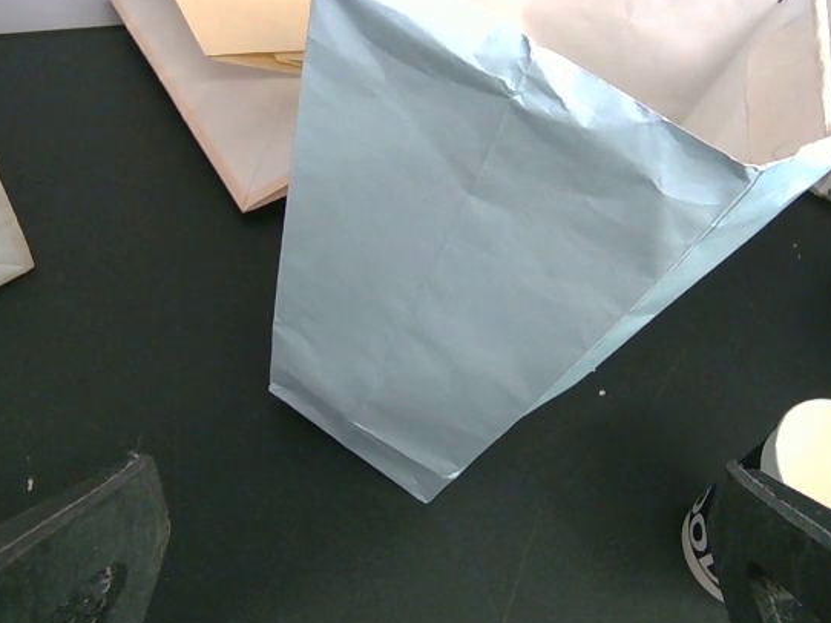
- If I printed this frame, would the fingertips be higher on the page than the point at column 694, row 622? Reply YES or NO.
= YES.
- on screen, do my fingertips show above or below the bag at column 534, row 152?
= Below.
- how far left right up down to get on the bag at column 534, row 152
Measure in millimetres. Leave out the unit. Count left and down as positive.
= (-22, -39)
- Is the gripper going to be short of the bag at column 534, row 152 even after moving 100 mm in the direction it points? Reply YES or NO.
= NO.
